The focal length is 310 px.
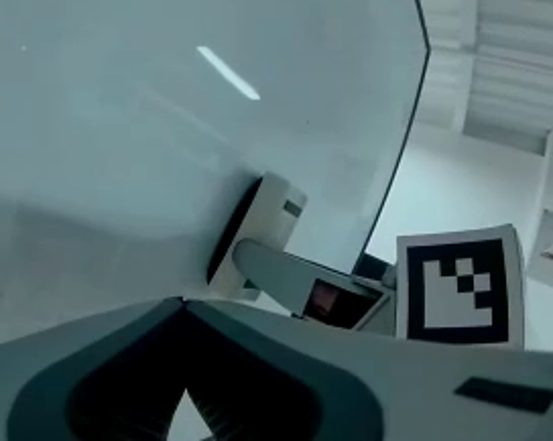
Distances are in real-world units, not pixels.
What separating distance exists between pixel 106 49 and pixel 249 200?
19.4 cm

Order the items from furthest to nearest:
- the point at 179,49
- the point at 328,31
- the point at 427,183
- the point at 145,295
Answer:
the point at 427,183, the point at 328,31, the point at 145,295, the point at 179,49

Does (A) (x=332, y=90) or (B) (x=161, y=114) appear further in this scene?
(A) (x=332, y=90)

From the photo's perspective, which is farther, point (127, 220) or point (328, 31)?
point (328, 31)

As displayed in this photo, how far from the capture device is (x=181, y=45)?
179 millimetres

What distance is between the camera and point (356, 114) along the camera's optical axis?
0.44 metres

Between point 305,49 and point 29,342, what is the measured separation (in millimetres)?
325

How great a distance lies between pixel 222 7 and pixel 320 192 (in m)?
0.28

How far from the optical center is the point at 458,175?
10.584ft

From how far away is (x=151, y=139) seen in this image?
0.19m

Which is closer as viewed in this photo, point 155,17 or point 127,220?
point 155,17

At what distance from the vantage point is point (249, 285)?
0.29 m

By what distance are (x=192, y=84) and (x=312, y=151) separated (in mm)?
201

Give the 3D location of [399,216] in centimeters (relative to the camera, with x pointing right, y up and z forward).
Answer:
(129.8, 1.1, 335.6)

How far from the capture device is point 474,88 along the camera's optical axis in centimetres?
266.4

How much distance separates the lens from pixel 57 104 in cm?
13.1

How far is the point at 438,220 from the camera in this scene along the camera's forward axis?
321.4 centimetres

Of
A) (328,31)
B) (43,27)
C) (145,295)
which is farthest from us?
(328,31)

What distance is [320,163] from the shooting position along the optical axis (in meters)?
0.40

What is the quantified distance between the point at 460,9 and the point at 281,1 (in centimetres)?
230.2

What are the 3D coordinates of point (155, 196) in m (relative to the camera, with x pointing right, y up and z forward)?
(-0.087, 0.016, 0.214)

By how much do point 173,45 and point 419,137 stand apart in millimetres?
3781

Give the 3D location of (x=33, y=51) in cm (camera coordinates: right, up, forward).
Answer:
(-12.2, 8.2, 10.8)
